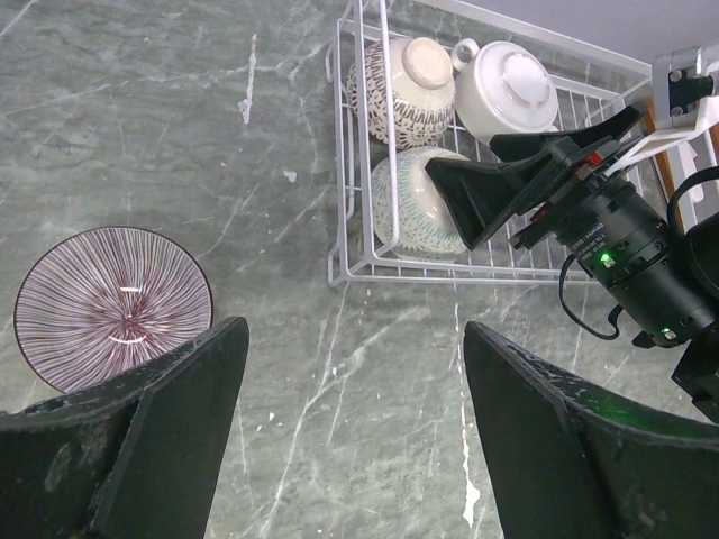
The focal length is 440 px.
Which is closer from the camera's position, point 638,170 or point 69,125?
point 69,125

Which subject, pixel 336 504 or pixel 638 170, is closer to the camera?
pixel 336 504

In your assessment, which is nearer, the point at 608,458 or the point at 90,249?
the point at 608,458

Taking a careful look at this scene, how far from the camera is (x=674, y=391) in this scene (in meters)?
0.57

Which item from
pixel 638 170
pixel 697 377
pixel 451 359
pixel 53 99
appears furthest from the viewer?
pixel 638 170

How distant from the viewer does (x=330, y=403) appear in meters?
0.39

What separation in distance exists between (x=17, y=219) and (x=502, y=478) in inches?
14.95

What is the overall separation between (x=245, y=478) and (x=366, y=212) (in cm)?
23.1

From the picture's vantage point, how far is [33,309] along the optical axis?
10.99 inches

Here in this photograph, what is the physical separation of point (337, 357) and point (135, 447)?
0.33m

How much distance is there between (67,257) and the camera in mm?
284

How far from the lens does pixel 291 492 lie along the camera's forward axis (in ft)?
1.18

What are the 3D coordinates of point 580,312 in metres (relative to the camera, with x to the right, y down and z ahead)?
(0.270, 0.049, 0.533)

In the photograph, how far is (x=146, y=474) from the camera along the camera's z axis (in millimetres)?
81

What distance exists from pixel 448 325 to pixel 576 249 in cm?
17.7

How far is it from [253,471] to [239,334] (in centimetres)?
25.5

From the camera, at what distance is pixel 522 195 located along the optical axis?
27.4cm

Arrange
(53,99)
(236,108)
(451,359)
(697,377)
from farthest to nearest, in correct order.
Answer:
(451,359), (236,108), (53,99), (697,377)

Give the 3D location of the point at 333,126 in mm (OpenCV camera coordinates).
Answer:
(-26, -153, 459)

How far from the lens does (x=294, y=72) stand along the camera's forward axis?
0.46 m

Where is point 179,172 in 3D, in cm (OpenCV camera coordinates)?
(-15.8, -8.8, 38.6)

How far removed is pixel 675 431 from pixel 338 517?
1.176 feet

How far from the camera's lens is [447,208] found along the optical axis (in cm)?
34.4
